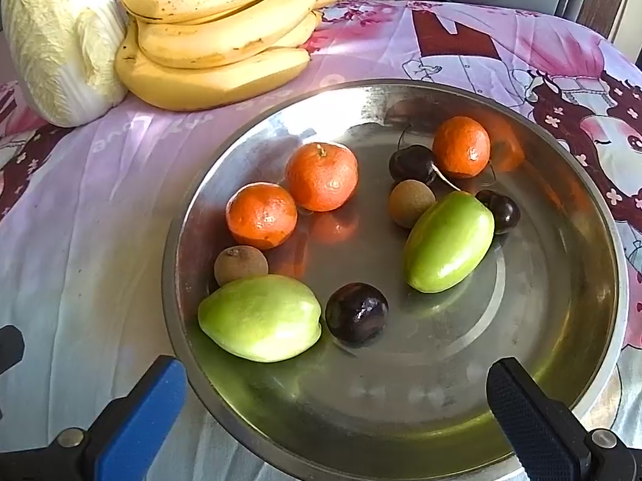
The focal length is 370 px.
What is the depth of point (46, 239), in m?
0.220
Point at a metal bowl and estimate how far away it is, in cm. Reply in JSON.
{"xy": [392, 418], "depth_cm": 15.5}
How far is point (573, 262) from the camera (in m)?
0.176
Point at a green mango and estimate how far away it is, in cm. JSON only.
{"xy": [449, 240], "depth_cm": 16.4}
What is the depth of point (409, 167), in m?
0.205
